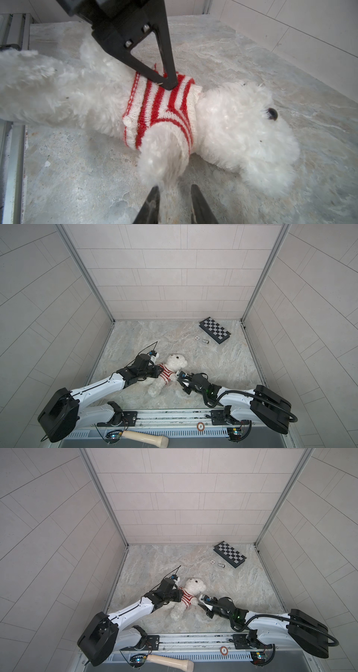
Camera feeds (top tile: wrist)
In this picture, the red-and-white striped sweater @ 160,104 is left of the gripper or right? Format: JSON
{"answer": "left"}

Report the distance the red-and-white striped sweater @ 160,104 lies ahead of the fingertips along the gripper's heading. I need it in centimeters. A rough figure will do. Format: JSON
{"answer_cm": 7}

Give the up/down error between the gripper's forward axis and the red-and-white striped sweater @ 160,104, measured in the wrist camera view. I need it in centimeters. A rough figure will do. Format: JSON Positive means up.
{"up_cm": 4}

